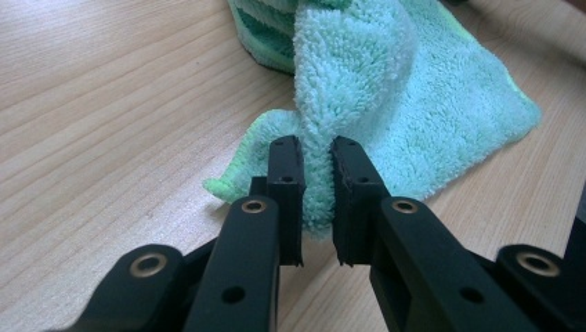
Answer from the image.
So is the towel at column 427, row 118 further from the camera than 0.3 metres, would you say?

No.

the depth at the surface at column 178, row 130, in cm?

The surface at column 178, row 130 sits about 13.8 centimetres away.

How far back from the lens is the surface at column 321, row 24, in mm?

I'd estimate 118 millimetres.

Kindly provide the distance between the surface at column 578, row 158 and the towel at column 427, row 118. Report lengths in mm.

approx 114 millimetres

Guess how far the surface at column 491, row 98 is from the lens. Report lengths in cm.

Roughly 18.3 centimetres.

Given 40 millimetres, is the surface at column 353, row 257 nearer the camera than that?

No.

